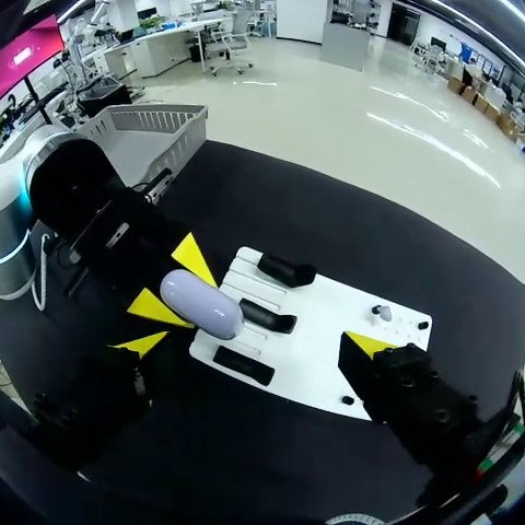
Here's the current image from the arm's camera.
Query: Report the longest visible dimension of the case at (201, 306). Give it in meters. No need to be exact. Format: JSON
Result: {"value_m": 0.05}
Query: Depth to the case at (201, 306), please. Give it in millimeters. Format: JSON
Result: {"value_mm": 112}
